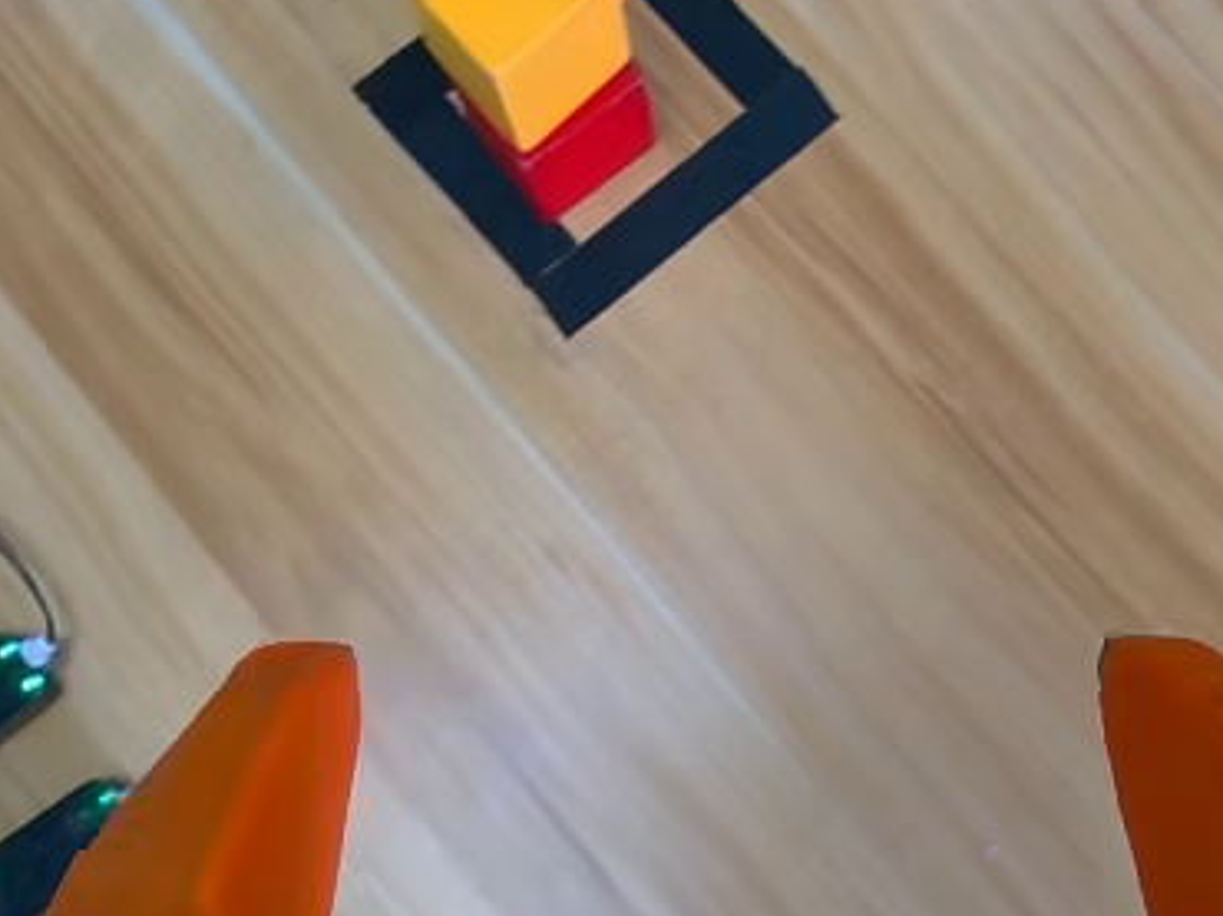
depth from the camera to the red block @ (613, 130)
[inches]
13.8 in.
